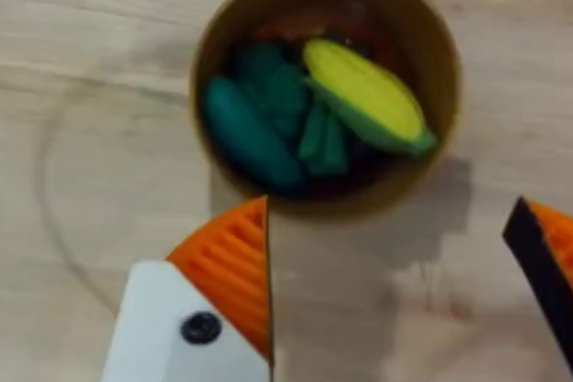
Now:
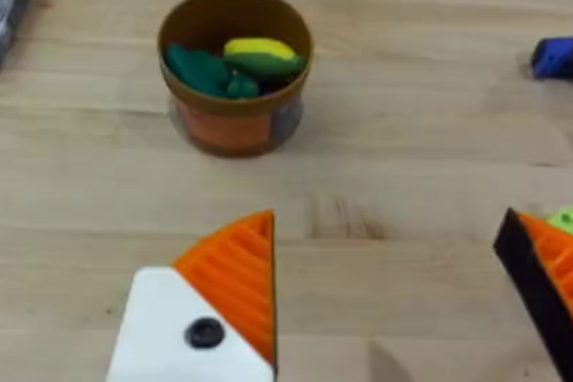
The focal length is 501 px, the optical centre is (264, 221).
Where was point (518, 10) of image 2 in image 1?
out of view
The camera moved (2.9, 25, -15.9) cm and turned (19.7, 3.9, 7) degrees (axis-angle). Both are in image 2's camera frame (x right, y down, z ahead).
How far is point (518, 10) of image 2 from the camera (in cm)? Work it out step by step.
In image 1: out of view, so can't triangulate
Depth ≈ 59.1 cm
